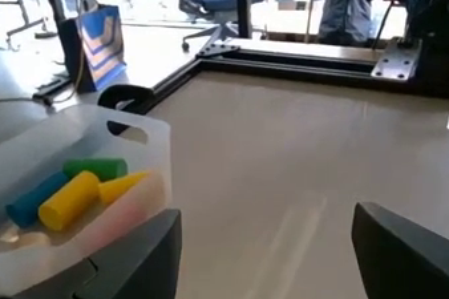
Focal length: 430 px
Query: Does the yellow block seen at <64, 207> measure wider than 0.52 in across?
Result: yes
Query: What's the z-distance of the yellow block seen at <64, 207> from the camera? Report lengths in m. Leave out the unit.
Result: 0.386
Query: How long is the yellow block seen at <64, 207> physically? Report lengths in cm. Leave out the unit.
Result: 6.1
